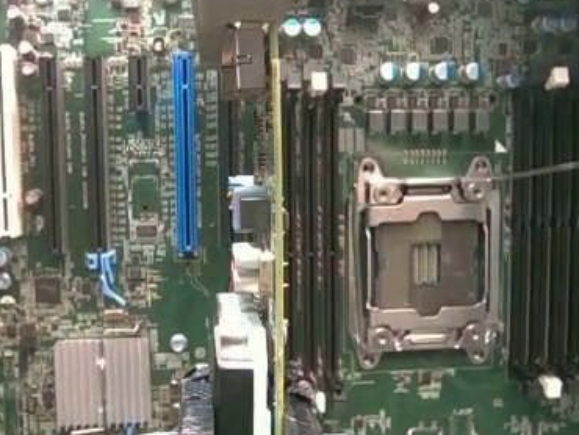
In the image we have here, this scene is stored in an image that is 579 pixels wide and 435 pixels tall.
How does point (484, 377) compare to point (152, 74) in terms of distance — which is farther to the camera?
point (484, 377)

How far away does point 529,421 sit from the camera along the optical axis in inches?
12.96

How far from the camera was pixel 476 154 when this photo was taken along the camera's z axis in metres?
0.31

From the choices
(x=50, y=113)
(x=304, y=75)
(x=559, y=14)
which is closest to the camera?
(x=50, y=113)

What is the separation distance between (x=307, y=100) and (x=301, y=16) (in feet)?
0.13

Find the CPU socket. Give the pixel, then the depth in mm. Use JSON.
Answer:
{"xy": [429, 257], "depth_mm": 311}

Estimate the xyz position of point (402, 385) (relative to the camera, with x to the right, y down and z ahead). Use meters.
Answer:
(0.056, 0.084, 0.316)

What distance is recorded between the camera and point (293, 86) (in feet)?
0.90

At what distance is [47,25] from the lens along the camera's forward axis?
0.27m

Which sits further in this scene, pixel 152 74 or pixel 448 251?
pixel 448 251

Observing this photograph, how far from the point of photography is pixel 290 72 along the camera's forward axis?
292 mm

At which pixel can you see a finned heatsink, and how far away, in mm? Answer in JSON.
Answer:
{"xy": [104, 381], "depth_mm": 286}

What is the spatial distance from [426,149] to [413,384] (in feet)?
0.38

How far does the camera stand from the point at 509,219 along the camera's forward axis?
12.52 inches

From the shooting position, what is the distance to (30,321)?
0.919 ft

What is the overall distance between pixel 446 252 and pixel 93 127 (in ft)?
0.59

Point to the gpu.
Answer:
[244,357]

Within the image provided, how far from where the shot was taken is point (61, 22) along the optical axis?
27.3cm

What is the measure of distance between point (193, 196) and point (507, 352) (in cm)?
17.6

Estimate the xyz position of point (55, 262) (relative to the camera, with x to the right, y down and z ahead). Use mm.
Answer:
(-110, 21, 281)
